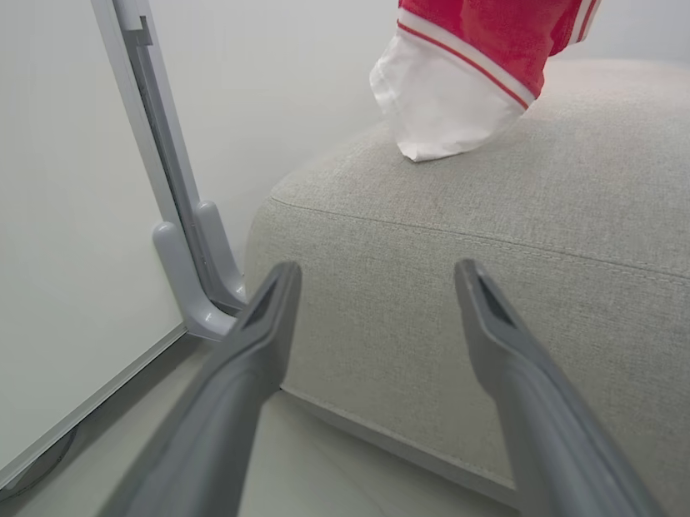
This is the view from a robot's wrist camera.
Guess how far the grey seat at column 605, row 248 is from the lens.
approx. 24.6 centimeters
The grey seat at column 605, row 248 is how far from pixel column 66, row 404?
approx. 61.4 centimeters
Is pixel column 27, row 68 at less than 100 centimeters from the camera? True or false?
true
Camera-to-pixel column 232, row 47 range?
approx. 65.1 centimeters
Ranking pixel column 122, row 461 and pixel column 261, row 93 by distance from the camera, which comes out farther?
pixel column 261, row 93
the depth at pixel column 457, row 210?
approx. 30.6 centimeters
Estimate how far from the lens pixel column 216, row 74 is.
approx. 63.6 centimeters
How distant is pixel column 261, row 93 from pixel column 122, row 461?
approx. 59.6 centimeters
